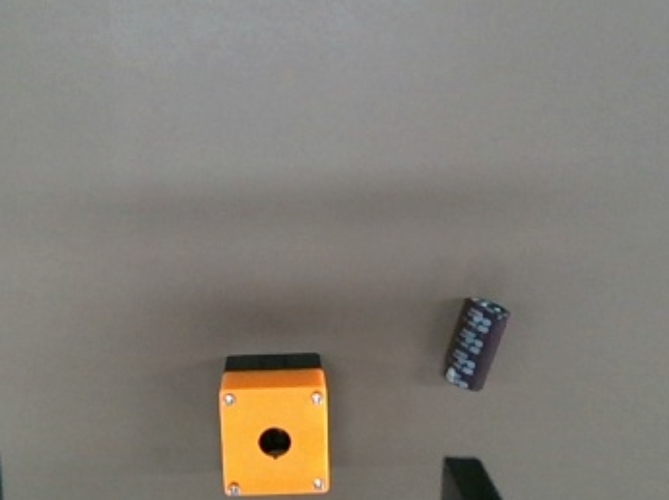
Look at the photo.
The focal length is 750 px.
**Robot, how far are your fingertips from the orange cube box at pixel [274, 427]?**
353 millimetres

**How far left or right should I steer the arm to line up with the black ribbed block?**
155 millimetres to the right

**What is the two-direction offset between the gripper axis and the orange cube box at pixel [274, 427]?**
11 millimetres to the right, then 130 millimetres down

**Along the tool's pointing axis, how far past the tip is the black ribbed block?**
362 millimetres

